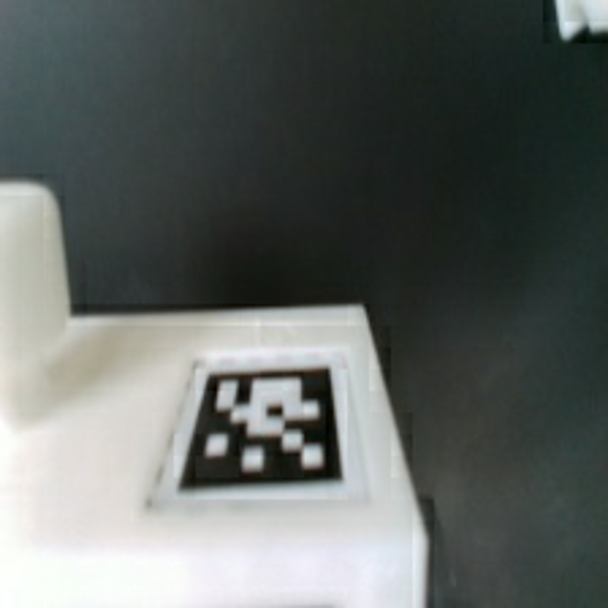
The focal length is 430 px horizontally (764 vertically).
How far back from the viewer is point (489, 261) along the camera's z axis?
10.4cm

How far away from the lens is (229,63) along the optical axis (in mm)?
96

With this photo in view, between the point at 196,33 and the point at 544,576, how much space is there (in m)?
0.12

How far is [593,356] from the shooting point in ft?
0.35

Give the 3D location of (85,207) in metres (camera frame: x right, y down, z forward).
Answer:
(-0.051, -0.012, 0.099)

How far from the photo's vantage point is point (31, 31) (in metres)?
0.09

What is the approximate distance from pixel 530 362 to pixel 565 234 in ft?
0.06

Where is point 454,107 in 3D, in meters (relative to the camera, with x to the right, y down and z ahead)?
(0.034, -0.025, 0.099)

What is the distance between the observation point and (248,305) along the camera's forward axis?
0.341 ft

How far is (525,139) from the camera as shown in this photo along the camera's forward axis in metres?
0.10

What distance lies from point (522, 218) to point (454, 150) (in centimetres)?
1.9

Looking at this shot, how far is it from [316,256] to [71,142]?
57mm

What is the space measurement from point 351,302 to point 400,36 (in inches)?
1.42

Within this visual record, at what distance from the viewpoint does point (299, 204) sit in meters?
0.10

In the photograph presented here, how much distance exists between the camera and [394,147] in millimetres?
100

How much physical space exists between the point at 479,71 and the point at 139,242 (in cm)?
8.1

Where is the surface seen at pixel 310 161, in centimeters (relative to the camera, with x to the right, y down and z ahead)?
(0.1, -1.8, 9.9)

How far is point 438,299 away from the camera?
105 mm
